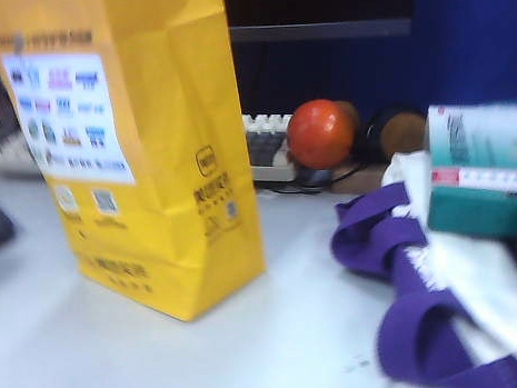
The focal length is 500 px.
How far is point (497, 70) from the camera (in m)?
0.64
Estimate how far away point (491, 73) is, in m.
0.65
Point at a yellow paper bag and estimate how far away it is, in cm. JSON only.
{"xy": [112, 57], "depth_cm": 30.3}
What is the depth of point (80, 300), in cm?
43.4
